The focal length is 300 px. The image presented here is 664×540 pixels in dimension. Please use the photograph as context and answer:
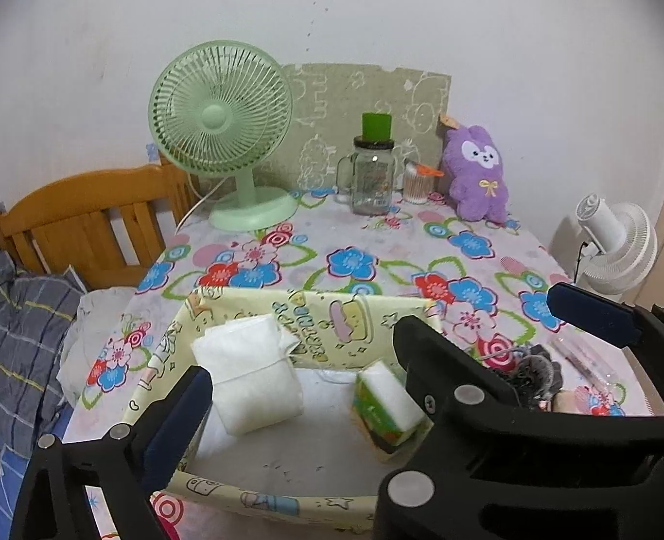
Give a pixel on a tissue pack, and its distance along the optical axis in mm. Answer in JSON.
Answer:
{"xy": [386, 394], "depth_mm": 177}

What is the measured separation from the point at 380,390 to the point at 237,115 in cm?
37.8

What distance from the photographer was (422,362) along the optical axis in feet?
0.246

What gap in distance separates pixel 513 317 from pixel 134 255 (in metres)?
0.894

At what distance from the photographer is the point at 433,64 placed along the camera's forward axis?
19.71 inches

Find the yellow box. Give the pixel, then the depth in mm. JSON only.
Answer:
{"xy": [238, 492], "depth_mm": 108}

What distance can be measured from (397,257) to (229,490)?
0.389 meters

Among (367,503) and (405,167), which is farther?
(405,167)

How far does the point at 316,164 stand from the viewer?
2.089 ft

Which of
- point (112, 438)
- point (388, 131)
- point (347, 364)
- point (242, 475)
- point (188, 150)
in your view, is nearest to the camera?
point (112, 438)

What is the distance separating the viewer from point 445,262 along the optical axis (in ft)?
1.425

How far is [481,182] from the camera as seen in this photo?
1.723ft

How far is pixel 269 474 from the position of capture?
0.630 ft

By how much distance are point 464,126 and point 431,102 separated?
0.311 feet

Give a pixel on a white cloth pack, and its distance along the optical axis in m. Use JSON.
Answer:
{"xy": [248, 373], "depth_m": 0.210}

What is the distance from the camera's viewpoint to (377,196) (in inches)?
20.65

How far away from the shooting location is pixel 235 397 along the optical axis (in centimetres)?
20.7

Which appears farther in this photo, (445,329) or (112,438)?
(445,329)

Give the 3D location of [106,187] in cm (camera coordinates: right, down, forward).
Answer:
(-56.4, -21.8, 57.6)

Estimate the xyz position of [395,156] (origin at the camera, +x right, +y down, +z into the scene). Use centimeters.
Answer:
(14.4, -25.5, 63.1)
